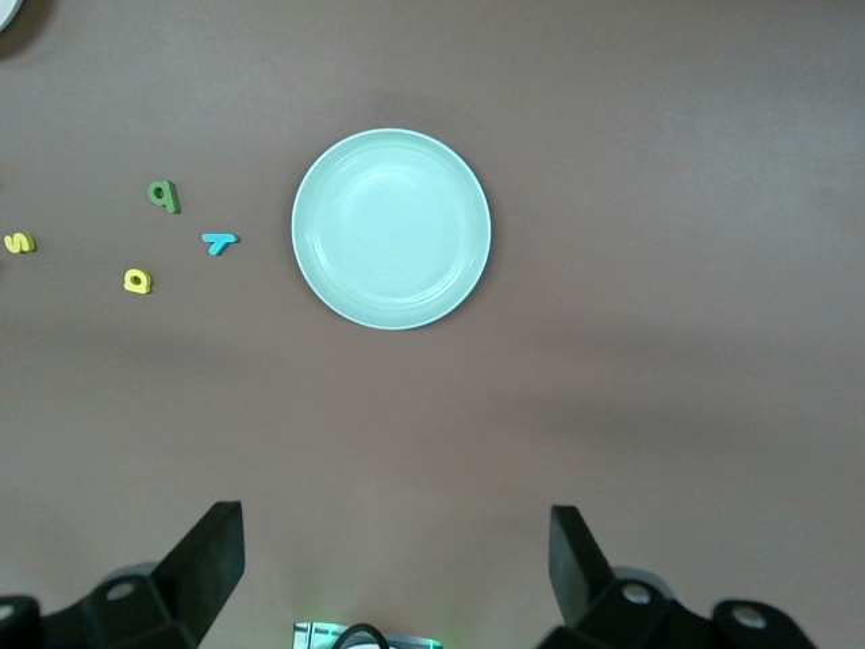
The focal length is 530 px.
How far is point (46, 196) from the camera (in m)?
0.546
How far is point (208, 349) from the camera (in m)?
0.584
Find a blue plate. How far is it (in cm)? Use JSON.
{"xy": [392, 212], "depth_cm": 53.6}
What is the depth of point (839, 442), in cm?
59.0
